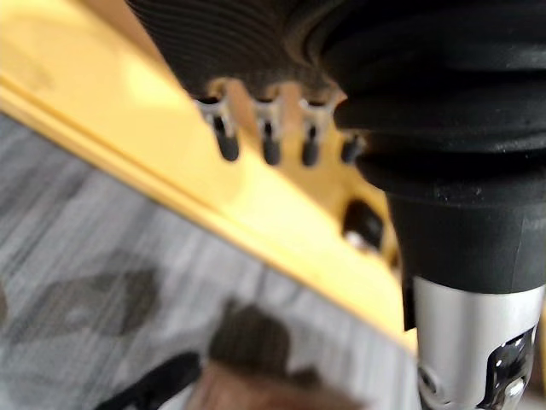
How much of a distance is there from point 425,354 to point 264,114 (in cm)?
11.6

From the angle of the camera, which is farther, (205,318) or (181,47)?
(205,318)

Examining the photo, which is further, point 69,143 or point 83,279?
point 83,279

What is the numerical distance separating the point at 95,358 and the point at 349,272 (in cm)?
50.7

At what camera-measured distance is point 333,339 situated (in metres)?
0.828

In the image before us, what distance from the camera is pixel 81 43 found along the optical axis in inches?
11.74

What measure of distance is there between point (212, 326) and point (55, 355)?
272mm

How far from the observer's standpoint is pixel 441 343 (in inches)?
2.60

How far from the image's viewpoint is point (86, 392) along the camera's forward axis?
16.71 inches

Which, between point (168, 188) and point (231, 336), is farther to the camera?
point (231, 336)

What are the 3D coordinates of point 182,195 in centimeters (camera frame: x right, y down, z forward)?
(-13.7, -2.4, 35.9)

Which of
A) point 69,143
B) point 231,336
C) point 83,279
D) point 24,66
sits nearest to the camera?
point 24,66

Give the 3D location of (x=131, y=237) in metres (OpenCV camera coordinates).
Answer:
(-0.282, 0.048, 0.491)

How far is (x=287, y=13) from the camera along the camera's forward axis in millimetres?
62

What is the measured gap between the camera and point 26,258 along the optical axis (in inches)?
15.45

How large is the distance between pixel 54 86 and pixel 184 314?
44.2 cm

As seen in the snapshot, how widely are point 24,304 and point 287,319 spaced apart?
0.556m

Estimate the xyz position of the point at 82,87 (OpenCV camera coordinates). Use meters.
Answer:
(-0.227, -0.143, 0.296)

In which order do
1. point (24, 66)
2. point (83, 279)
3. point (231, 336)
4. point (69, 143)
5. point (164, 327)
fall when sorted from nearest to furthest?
point (24, 66)
point (69, 143)
point (83, 279)
point (164, 327)
point (231, 336)

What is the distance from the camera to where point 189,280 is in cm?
55.7

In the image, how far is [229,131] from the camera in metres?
0.142

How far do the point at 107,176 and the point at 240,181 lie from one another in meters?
0.256

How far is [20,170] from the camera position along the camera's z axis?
39.7 centimetres
